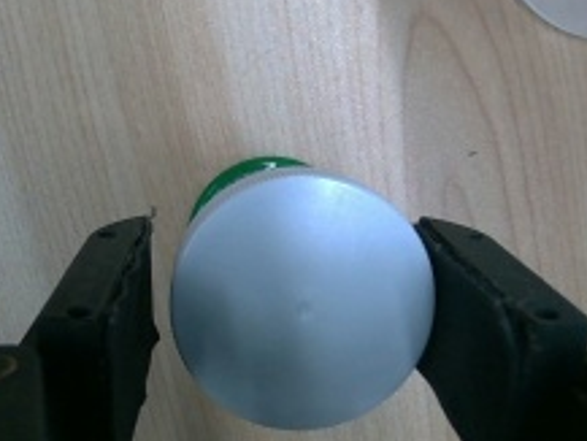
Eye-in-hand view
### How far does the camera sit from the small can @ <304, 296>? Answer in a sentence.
From the lens, the small can @ <304, 296> is about 0.077 meters away.

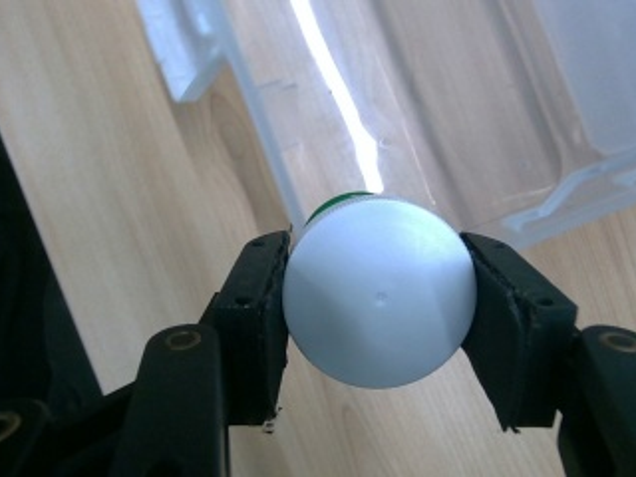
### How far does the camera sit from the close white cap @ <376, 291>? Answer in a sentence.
From the lens, the close white cap @ <376, 291> is about 0.087 meters away.

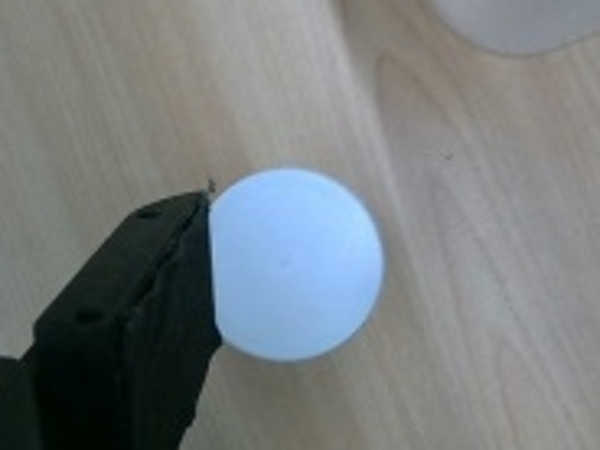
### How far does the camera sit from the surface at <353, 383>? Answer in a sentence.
From the lens, the surface at <353, 383> is about 0.200 meters away.

